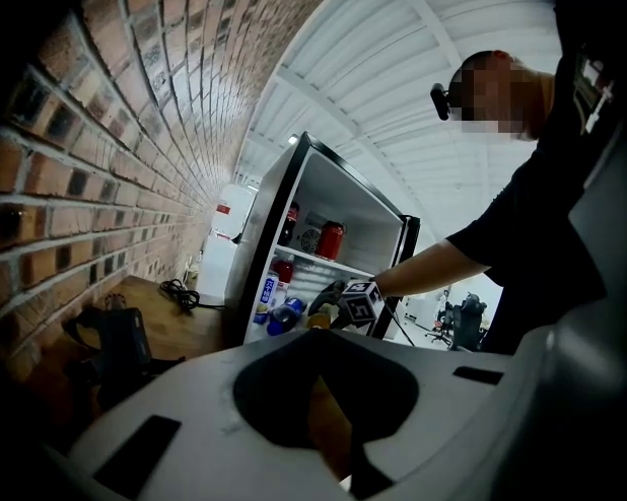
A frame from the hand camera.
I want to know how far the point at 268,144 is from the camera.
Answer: The camera is 2.913 meters from the point at 268,144.
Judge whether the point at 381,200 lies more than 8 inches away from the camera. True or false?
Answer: true
